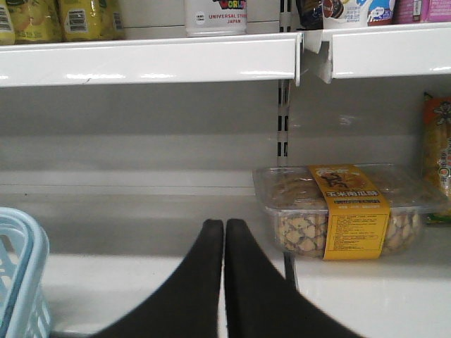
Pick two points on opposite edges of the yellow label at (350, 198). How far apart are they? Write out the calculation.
Physical size: about 14.4 cm
Edges: (345, 165), (360, 258)
Apparent size = sqrt((360 - 345)^2 + (258 - 165)^2) = 94 px
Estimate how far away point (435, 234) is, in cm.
52.6
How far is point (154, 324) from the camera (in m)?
0.06
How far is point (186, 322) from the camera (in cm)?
6.2
